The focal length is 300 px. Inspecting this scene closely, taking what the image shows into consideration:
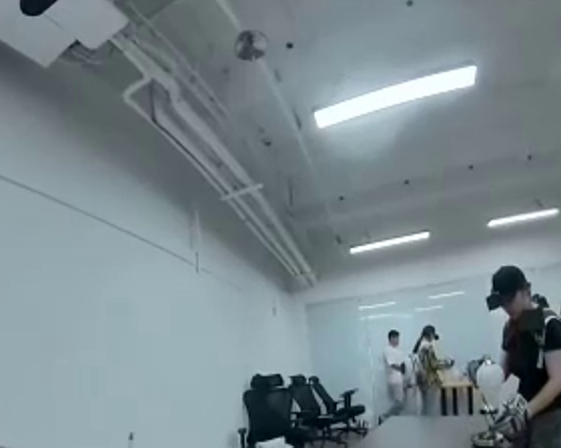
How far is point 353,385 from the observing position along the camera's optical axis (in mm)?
4948

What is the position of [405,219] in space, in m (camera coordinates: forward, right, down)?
(5.409, 2.027, -0.143)

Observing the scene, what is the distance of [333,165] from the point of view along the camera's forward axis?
14.116 ft

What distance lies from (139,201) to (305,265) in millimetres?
3095

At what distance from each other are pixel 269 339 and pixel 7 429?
11.403ft

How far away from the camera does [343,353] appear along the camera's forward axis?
519.7 centimetres

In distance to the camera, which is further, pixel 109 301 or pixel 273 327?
pixel 273 327

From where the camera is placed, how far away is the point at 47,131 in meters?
1.38

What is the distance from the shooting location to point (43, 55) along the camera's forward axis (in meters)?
1.24

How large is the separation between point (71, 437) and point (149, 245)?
134.3 cm

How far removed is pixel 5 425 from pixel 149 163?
209.3 cm

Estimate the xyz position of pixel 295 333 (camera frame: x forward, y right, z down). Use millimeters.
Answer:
(5304, 341, 1843)

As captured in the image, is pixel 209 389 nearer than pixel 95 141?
No

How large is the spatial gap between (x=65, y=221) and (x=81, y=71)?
4.179ft

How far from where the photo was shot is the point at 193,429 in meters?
1.77

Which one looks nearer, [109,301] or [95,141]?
[109,301]

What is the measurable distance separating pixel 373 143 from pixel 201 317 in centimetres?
295.5

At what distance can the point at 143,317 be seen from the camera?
1629mm

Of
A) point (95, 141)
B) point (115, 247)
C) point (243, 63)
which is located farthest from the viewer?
point (243, 63)

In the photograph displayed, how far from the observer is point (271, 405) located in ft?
8.98

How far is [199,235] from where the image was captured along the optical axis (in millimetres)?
2732

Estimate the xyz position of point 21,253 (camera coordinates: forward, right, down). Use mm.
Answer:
(974, -1065, 48)

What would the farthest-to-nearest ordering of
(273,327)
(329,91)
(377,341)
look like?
(377,341), (273,327), (329,91)
